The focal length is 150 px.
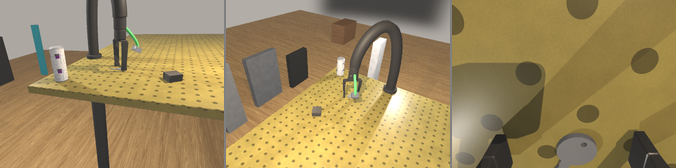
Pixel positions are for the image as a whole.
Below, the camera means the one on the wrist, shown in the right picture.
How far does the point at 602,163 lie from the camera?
0.348 feet

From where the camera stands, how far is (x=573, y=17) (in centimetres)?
6.4

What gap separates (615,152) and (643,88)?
49mm

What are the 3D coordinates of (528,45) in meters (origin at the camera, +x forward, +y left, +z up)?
(0.069, 0.016, 0.018)

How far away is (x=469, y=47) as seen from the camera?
6.9 cm

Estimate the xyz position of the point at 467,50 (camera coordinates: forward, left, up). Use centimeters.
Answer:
(7.0, 4.5, 1.6)

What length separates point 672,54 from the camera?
71 mm

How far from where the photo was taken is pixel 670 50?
0.070 m

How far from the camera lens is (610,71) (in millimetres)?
75

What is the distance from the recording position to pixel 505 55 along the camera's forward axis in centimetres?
7.1

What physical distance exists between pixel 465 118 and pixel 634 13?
4.10 inches

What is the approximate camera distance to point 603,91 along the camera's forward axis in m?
0.080

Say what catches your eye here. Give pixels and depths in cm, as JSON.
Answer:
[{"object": "key", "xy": [576, 150], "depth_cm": 9.5}]
